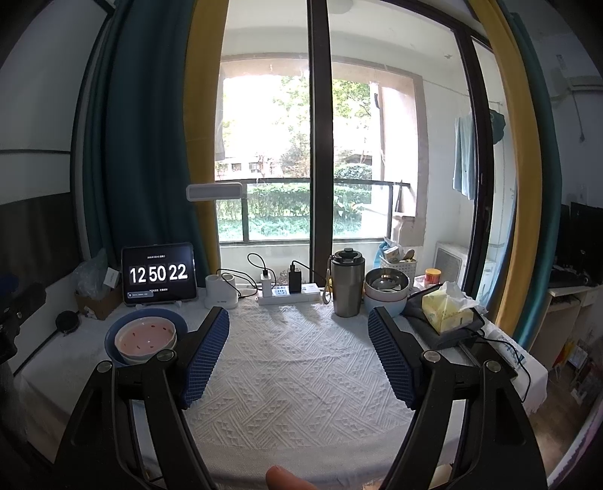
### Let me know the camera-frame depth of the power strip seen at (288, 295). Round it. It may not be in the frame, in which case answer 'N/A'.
67cm

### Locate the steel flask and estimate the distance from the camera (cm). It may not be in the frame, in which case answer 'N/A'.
(347, 283), 56cm

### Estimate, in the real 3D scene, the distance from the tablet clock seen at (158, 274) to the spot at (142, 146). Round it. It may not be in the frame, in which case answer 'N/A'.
41cm

